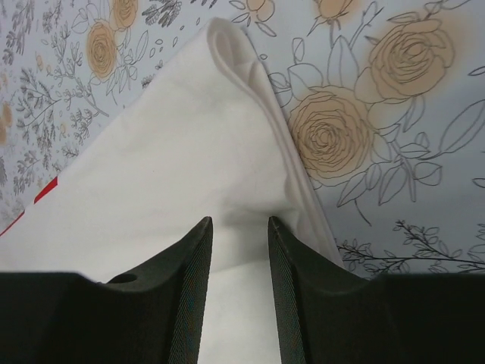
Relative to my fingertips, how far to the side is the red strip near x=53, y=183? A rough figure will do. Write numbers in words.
Left by one hundred eighty-seven millimetres.
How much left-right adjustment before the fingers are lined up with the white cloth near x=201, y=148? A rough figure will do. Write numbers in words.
Left by twenty-two millimetres.
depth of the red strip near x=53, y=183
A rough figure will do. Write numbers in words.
Two hundred ninety-two millimetres.
